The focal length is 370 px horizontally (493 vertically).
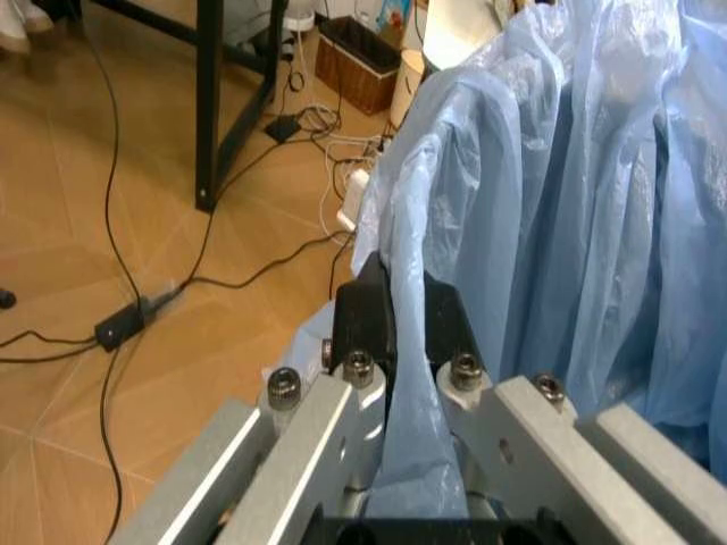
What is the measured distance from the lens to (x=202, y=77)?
983mm

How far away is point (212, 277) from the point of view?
3.522ft

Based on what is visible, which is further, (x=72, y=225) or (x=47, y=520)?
(x=72, y=225)

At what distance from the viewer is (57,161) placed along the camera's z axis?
1.140m

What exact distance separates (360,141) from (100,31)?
4.017 feet

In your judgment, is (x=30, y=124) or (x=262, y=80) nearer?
(x=30, y=124)

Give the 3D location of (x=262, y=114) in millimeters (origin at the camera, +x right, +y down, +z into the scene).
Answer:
(-452, -543, 1634)

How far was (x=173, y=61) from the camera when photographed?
65.73 inches

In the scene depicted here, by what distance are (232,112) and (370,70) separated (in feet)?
2.338

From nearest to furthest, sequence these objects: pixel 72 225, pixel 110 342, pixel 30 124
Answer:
pixel 110 342 → pixel 72 225 → pixel 30 124

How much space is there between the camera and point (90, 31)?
5.243 ft

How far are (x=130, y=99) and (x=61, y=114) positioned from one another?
234 millimetres

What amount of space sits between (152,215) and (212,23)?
1.606 ft

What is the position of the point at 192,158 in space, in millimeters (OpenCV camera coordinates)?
(-632, -324, 1341)

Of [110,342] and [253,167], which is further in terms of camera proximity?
[253,167]

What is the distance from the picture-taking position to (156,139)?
1.337m

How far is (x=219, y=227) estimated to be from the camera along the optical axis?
1.191m

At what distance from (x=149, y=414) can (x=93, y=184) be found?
0.657m

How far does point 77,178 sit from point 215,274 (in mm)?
506

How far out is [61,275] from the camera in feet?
3.070

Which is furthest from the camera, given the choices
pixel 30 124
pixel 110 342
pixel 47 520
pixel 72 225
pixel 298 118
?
pixel 298 118

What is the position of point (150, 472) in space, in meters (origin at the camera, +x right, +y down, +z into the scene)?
(-0.443, 0.306, 0.752)

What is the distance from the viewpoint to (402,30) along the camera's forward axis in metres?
2.212
